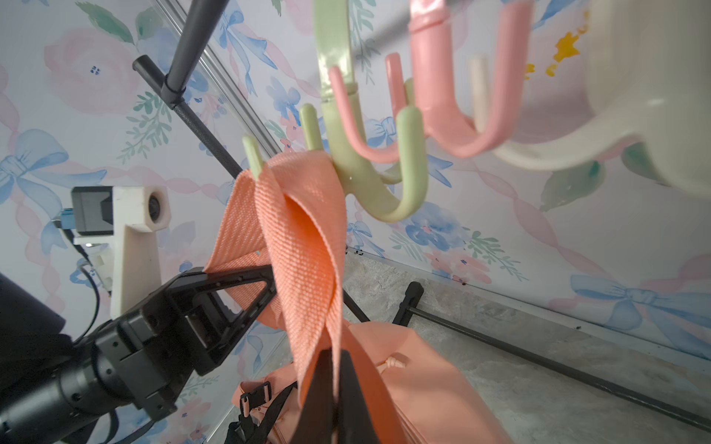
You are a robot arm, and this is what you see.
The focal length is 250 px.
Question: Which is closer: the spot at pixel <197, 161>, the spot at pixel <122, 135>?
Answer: the spot at pixel <122, 135>

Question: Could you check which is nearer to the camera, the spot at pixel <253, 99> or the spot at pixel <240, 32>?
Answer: the spot at pixel <240, 32>

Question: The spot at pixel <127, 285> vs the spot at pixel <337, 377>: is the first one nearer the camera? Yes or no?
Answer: no

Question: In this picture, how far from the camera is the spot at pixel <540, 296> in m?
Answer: 0.457 m

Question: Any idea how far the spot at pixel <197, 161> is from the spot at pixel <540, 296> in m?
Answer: 0.787 m

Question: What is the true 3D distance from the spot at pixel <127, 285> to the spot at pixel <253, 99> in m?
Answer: 0.568 m

